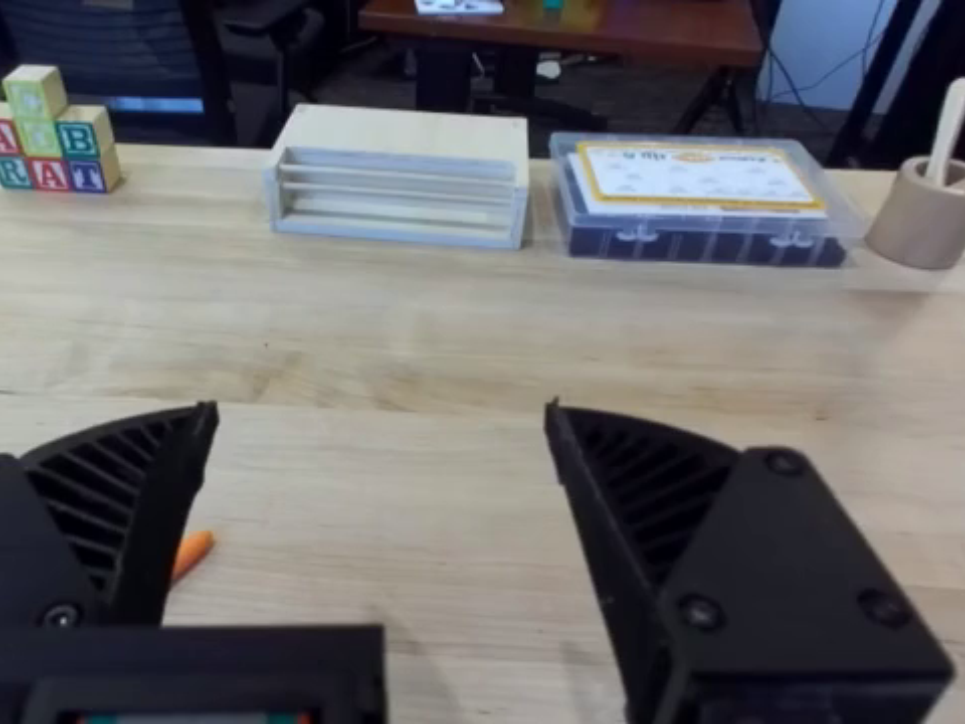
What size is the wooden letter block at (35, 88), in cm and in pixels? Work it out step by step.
Actual size: about 3.8 cm
Endpoints: (35, 65), (35, 117)
Apparent size = 117 - 65 = 52 px
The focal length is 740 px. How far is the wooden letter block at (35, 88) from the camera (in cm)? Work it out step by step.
Distance = focal length * actual size / apparent size = 740 * 3.8 / 52 = 54.1 cm
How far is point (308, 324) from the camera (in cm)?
46.0
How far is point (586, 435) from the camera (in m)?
0.16
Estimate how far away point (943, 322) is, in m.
0.47
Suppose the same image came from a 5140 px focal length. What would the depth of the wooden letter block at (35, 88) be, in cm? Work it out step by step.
Distance = focal length * actual size / apparent size = 5140 * 3.8 / 52 = 375.6 cm
